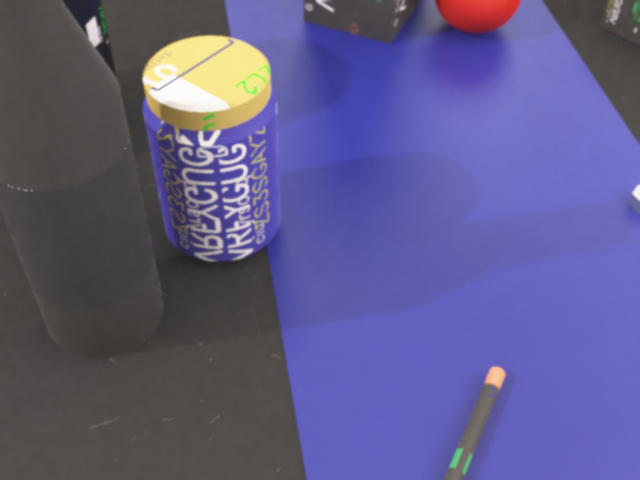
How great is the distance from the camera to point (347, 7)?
0.59 meters

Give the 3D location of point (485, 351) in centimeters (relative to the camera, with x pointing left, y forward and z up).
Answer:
(-8.4, 40.9, -5.6)

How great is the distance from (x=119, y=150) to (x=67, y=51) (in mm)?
49

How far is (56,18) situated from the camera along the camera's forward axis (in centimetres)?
29.1

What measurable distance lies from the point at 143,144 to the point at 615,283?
296 millimetres

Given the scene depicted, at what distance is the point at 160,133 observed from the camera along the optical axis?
385mm

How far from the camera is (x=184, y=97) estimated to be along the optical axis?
0.37 meters

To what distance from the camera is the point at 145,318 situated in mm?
402

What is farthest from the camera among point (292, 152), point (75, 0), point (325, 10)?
point (325, 10)

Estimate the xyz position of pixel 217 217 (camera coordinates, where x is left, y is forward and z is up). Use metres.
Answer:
(0.053, 0.415, 0.012)

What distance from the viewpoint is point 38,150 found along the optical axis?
304 mm

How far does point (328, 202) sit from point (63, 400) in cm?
18.7

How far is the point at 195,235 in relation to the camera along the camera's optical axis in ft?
1.40

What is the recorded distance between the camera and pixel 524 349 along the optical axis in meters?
0.41

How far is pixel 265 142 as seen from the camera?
15.69 inches

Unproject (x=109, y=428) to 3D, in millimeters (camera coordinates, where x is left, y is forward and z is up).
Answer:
(98, 377, -88)

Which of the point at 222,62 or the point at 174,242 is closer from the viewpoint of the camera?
the point at 222,62

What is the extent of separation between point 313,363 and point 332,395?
21 millimetres

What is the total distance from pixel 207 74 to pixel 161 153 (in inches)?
1.77

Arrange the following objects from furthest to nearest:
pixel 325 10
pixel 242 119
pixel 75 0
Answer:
pixel 325 10, pixel 75 0, pixel 242 119

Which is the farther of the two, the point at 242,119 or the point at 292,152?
the point at 292,152

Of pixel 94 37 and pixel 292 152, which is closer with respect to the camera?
pixel 94 37

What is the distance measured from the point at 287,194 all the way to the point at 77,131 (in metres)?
0.19
